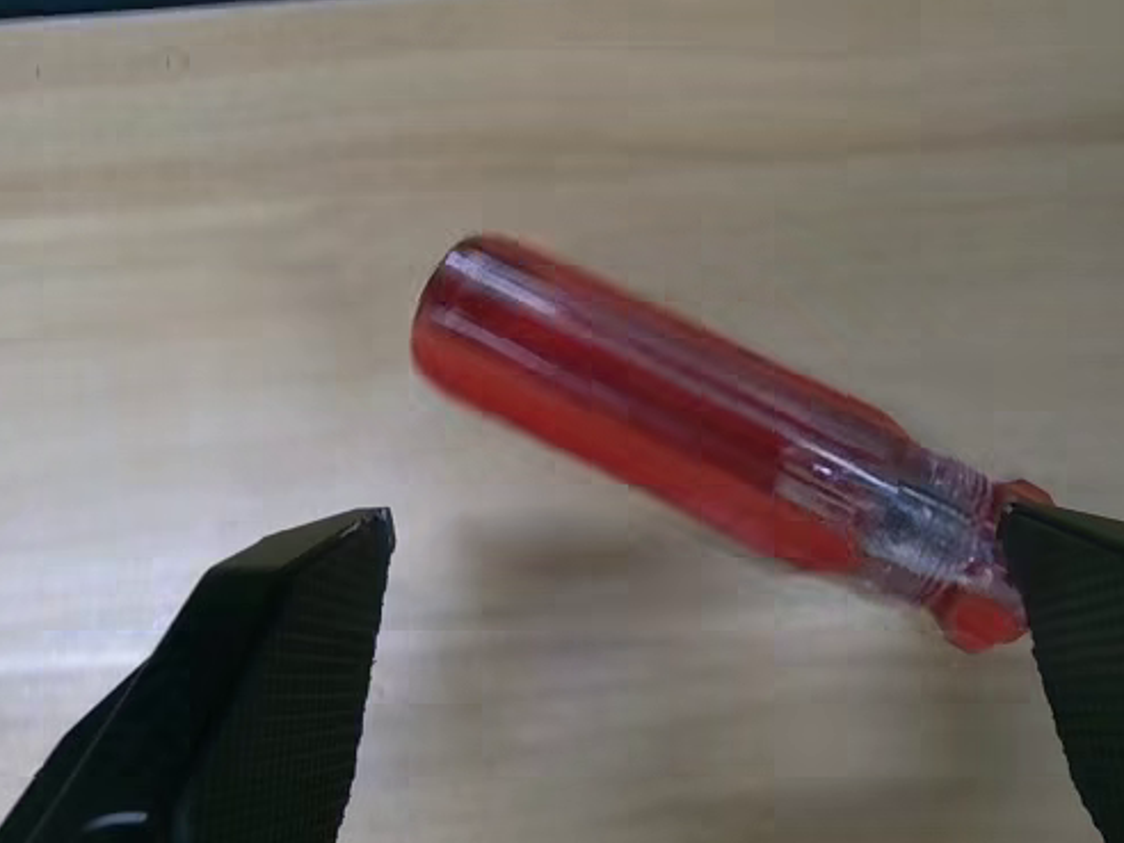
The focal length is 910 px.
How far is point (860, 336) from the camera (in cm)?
13.3
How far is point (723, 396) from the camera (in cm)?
12.5
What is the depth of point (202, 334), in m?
0.139
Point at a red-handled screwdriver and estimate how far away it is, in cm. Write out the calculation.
Position in the image: (773, 458)
Edges: (696, 518), (770, 361)
Apparent size = sqrt((770 - 696)^2 + (518 - 361)^2) = 174 px
Real size ≈ 2.5 cm
Distance = focal length * real size / apparent size = 910 * 2.5 / 174 = 13.1 cm
